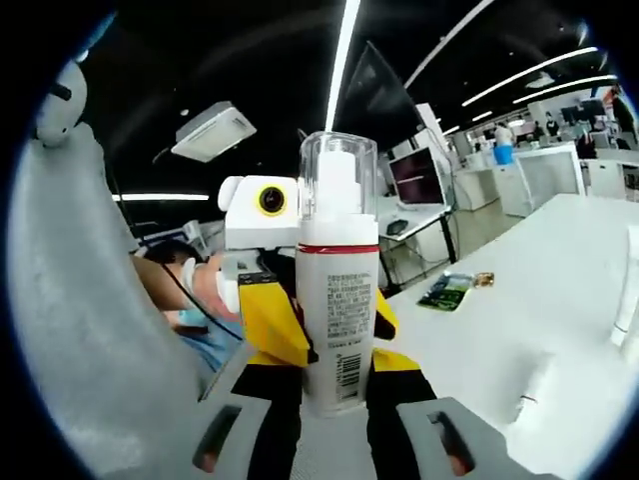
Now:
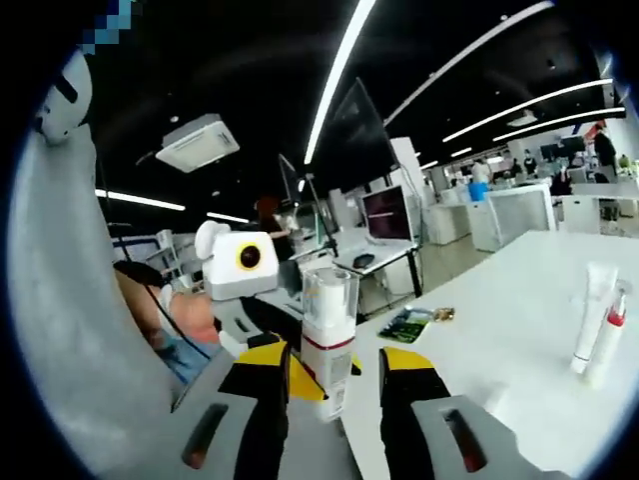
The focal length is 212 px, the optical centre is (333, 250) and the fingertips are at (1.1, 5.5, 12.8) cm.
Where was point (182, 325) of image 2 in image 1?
[203, 299]
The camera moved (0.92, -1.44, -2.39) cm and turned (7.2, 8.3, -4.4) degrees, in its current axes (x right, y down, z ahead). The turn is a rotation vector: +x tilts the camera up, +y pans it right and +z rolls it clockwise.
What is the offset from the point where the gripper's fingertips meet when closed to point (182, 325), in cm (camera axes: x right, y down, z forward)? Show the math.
In image 1: (203, 299)
Lens distortion: too large to triangulate
Depth by eye ≈ 20.6 cm
Right of the camera ≈ -19.2 cm
Down from the camera ≈ 9.5 cm
Offset = (right, down, depth) - fingertips = (-19.2, 9.5, 20.6) - (1.1, 5.5, 12.8) = (-20.3, 4.0, 7.8) cm
Between the fingers? no
